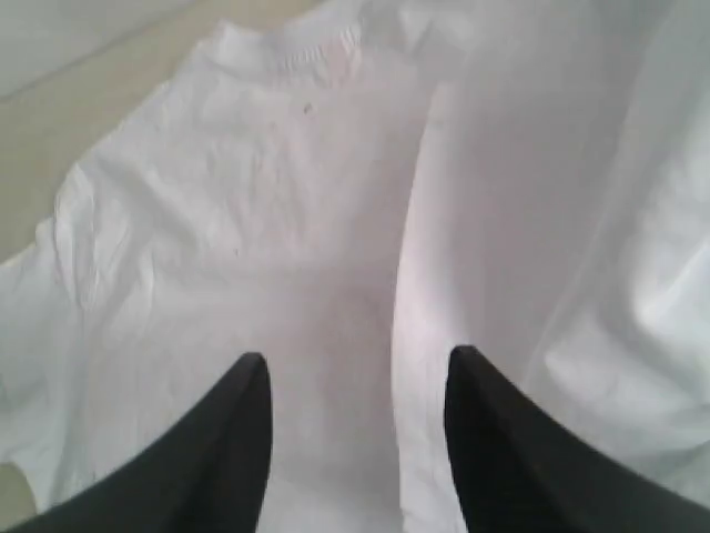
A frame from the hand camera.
the T-shirt at (279, 200) range from camera = 11 inches
pixel (288, 489) depth from viewpoint = 10 inches
estimated depth of pixel (429, 221) = 9 inches
the T-shirt at (279, 200) / pixel (429, 221) distance = 3 inches
pixel (445, 247) camera range = 9 inches
